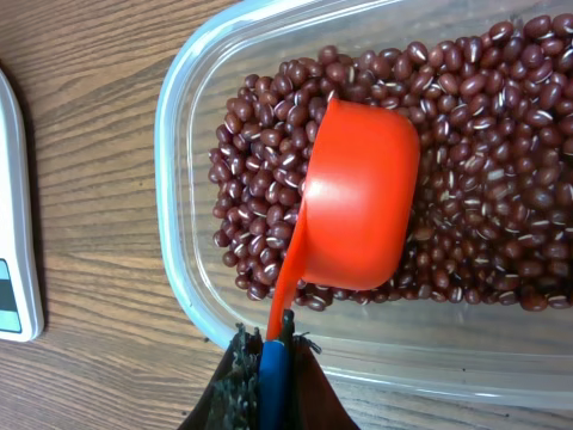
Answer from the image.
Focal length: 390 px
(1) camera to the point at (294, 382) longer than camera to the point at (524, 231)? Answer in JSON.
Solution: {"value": false}
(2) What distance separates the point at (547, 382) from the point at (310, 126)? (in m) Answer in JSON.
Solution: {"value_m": 0.138}
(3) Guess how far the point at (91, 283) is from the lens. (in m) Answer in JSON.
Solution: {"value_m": 0.260}
